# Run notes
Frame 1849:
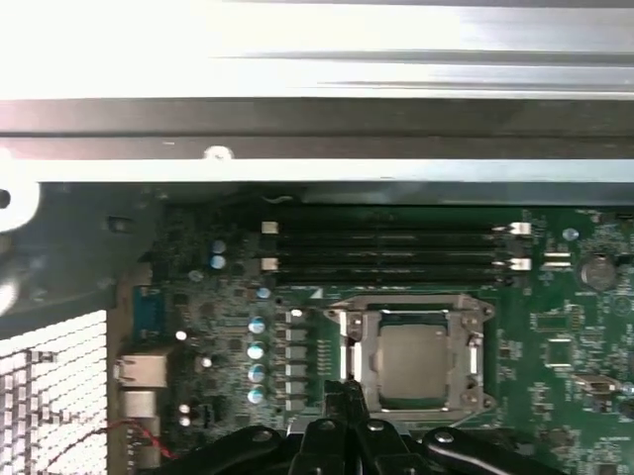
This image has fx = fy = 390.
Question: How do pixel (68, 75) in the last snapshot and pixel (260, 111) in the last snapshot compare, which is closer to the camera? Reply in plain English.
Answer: Between pixel (260, 111) in the last snapshot and pixel (68, 75) in the last snapshot, the nearer to the camera turns out to be pixel (260, 111) in the last snapshot.

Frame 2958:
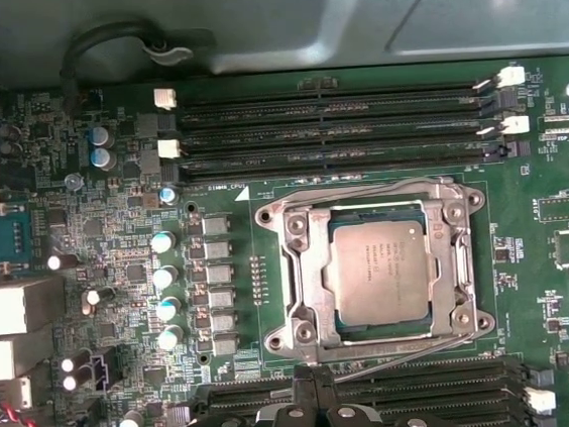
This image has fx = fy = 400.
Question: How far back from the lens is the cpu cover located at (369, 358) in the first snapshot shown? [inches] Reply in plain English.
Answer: The image puts the cpu cover located at (369, 358) in the first snapshot shown at a depth of 8.9 inches.

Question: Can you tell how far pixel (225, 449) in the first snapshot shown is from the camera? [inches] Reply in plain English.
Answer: Measured from the camera, pixel (225, 449) in the first snapshot shown is 3.7 inches away.

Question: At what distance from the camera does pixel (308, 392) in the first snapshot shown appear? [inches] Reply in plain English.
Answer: Pixel (308, 392) in the first snapshot shown sits 9.2 inches from the camera.

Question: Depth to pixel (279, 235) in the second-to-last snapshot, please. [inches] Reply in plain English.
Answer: In camera coordinates, pixel (279, 235) in the second-to-last snapshot has a depth of 9.2 inches.

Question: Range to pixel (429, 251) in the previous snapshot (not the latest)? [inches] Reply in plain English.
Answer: The camera is separated from pixel (429, 251) in the previous snapshot (not the latest) by 9.2 inches.

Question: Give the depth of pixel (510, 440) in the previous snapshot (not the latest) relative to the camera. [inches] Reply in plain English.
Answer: Pixel (510, 440) in the previous snapshot (not the latest) lies at roughly 9.2 inches from the camera.

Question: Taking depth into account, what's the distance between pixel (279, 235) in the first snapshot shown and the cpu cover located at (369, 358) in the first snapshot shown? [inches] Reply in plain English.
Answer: Taking depth into account, pixel (279, 235) in the first snapshot shown and the cpu cover located at (369, 358) in the first snapshot shown are 3.5 inches apart.

